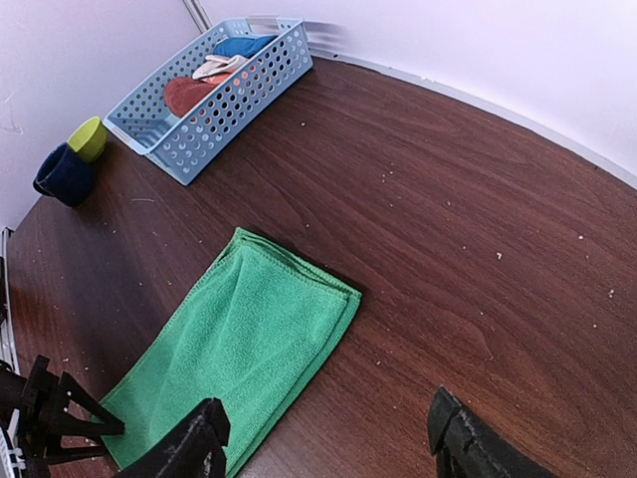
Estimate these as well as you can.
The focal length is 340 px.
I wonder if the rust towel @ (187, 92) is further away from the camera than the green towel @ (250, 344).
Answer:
yep
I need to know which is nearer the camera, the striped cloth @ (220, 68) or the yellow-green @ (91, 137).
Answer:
the striped cloth
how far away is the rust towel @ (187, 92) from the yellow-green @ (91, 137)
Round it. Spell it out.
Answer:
twenty-five centimetres
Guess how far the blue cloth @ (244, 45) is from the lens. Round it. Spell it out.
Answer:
forty-six centimetres
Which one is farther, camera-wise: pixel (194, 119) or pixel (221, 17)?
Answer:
pixel (221, 17)
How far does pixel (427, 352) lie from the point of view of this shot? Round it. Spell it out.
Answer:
twenty-four centimetres
